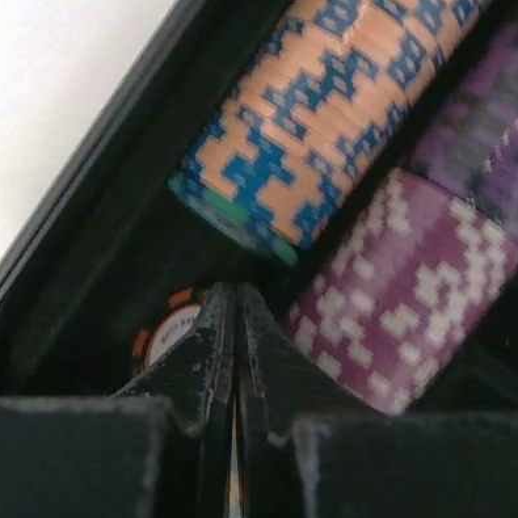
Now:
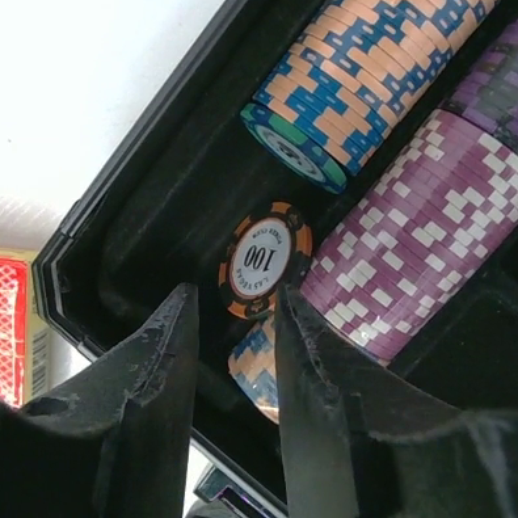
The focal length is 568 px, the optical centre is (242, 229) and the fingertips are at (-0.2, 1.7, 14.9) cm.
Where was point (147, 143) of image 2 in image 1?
[56, 227]
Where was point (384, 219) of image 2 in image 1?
[347, 303]
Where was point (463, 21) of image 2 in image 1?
[420, 70]
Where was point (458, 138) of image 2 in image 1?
[425, 205]
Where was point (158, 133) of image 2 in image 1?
[68, 213]
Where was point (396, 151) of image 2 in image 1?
[353, 217]
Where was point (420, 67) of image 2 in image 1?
[376, 125]
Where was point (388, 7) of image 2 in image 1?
[336, 56]
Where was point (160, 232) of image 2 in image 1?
[79, 329]
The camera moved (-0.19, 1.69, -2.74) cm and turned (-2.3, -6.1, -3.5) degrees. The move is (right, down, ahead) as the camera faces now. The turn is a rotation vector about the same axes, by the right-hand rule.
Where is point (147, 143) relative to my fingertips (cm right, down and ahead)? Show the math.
Match in image 1: (56, 227)
Lens distortion: small
Without the rotation = (56, 227) rotated by (2.3, 6.1, 3.5) degrees = (122, 195)
Disparity in y = 195 - 143 = 52 px
Pixels from centre = 195 - 229 = -34 px
Depth = (focal length * move down - pixels from centre * move ahead) / disparity = (568 * 1.69 - (-34) * (-2.74)) / 52 = (959.92 - 93.16) / 52 = 866.76 / 52 = 16.7 cm
Right of the camera = (x - centre x) * depth / focal length = (147 - 242) * 16.7 / 568 = -2.8 cm
Down from the camera = (y - centre y) * depth / focal length = (143 - 229) * 16.7 / 568 = -2.5 cm
From the fingertips = (right, down, depth) - fingertips = (-2.8, -2.5, 16.7) - (-0.2, 1.7, 14.9) = (-2.6, -4.2, 1.8) cm
Between the fingers? no
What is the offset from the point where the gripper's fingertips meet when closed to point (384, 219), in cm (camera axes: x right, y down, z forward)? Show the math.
Match in image 1: (347, 303)
Lens distortion: small
Without the rotation = (347, 303) rotated by (2.3, 6.1, 3.5) degrees = (406, 290)
Disparity in y = 290 - 219 = 71 px
Pixels from centre = 290 - 229 = 61 px
Depth = (focal length * move down - pixels from centre * move ahead) / disparity = (568 * 1.69 - 61 * (-2.74)) / 71 = (959.92 - (-167.14)) / 71 = 1127.06 / 71 = 15.9 cm
Right of the camera = (x - centre x) * depth / focal length = (384 - 242) * 15.9 / 568 = 4.0 cm
Down from the camera = (y - centre y) * depth / focal length = (219 - 229) * 15.9 / 568 = -0.3 cm
From the fingertips = (right, down, depth) - fingertips = (4.0, -0.3, 15.9) - (-0.2, 1.7, 14.9) = (4.2, -2.0, 1.0) cm
Between the fingers? no
